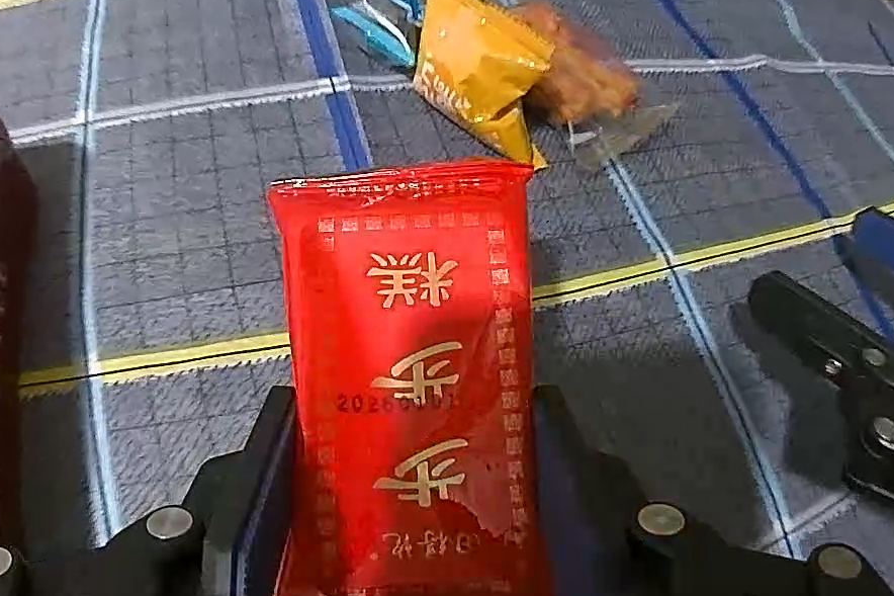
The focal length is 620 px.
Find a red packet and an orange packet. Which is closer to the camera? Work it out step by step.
Red packet: at (412, 549), depth: about 9.9 cm
Orange packet: at (479, 57), depth: about 21.8 cm
Compare the depths: 9.9 < 21.8
Closer: red packet
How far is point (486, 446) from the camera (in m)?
0.105
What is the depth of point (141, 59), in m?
0.248
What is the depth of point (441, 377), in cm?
11.0
